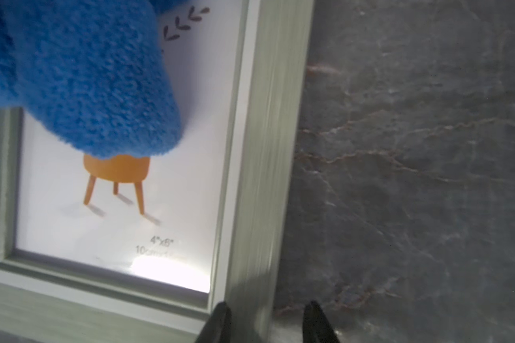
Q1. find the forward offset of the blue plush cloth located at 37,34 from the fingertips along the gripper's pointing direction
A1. Close to 14 millimetres.

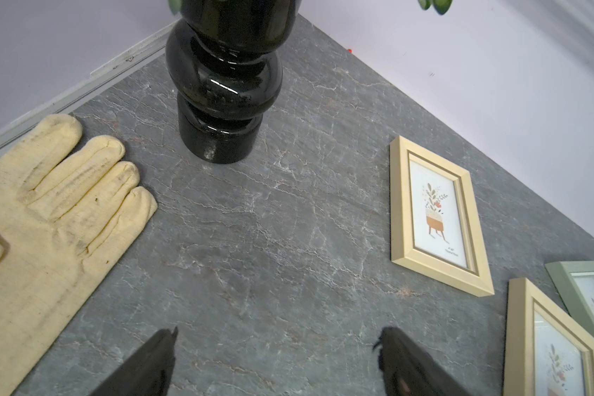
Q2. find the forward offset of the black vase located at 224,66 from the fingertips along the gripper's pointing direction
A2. Close to 155 millimetres.

